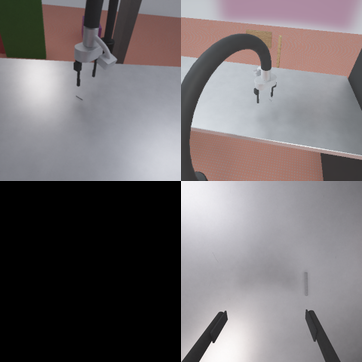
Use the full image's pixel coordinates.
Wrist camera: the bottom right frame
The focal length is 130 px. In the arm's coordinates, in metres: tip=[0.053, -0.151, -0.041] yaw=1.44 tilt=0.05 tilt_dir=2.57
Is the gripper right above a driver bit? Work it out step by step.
Driver bit: at (306, 283)
Going straight down, the gripper lands at: (267, 296)
Offset right in the picture ≈ 0.048 m
Offset up in the picture ≈ 0.018 m
Picture right, in the arm's axes = (cos(yaw), sin(yaw)) = (cos(1.44), sin(1.44)) = (0.130, 0.991)
Picture up, in the arm's axes = (-sin(yaw), cos(yaw)) = (-0.991, 0.130)
Move = offset right * picture right + offset up * picture up = 0.048 * (0.130, 0.991) + 0.018 * (-0.991, 0.130) = (-0.012, 0.050) m
New position = tip + move = (0.053, -0.151) + (-0.012, 0.050) = (0.041, -0.101) m
Distance to move = sqrt((-0.012)^2 + 0.050^2) = 0.051 m
Lined up (within 0.02 m)? 0.051 >= 0.02, so no
